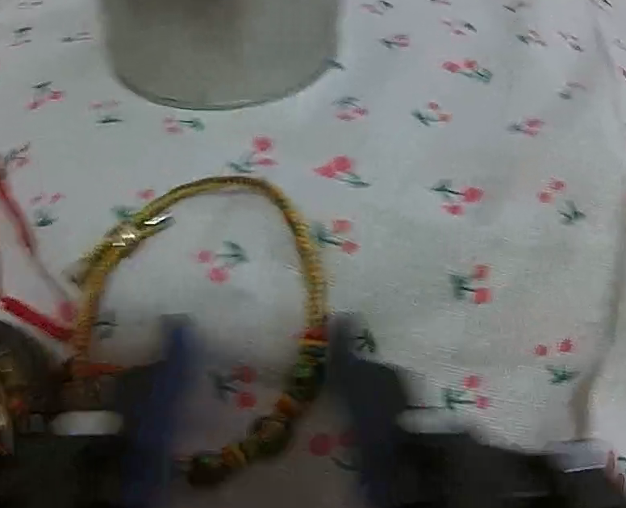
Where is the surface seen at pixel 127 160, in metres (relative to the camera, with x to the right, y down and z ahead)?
(-0.061, -0.030, 0.154)

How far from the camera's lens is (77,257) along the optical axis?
5.30 inches

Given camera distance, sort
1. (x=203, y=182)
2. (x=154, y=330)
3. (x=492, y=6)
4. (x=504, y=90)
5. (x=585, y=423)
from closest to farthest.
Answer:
(x=585, y=423)
(x=154, y=330)
(x=203, y=182)
(x=504, y=90)
(x=492, y=6)

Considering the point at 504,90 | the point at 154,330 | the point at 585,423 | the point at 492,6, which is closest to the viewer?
the point at 585,423

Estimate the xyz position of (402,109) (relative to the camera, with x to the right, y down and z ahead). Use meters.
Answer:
(0.033, -0.051, 0.170)

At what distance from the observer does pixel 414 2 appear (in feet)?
0.688

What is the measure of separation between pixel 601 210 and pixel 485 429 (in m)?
0.070

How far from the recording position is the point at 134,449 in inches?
3.08

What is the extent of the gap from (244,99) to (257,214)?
0.053 meters

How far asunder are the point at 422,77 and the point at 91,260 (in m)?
0.136

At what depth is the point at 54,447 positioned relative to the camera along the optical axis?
0.071 m

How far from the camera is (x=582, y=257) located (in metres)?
0.122

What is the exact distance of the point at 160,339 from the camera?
12.4 cm

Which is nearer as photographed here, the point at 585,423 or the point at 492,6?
the point at 585,423

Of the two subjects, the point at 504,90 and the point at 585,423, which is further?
the point at 504,90

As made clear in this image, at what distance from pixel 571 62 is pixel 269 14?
0.424 feet

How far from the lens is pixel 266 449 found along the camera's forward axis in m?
0.113

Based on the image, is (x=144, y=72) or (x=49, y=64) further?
(x=49, y=64)

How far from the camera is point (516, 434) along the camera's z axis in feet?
0.357

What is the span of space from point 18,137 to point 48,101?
0.021m

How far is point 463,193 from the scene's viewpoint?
14.1cm

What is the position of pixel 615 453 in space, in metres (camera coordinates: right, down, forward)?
(0.073, 0.049, 0.096)

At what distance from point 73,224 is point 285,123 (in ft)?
0.260
